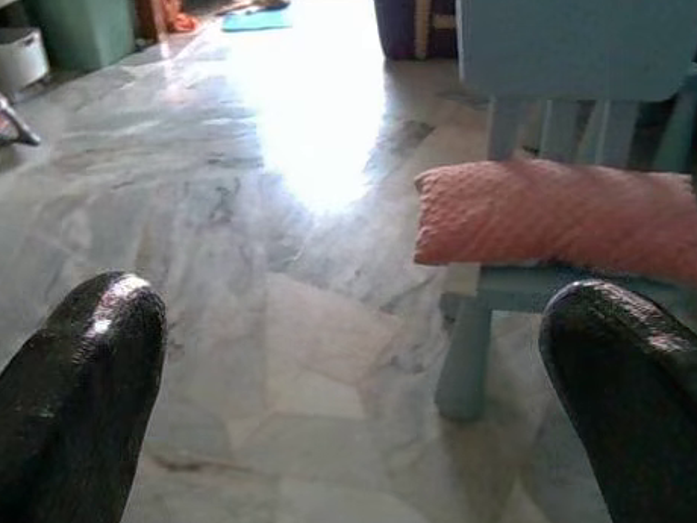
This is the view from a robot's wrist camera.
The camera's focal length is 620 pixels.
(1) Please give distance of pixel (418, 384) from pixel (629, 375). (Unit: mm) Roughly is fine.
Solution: 1073 mm
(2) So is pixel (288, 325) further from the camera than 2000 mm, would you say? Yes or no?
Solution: no
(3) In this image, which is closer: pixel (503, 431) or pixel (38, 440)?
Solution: pixel (38, 440)
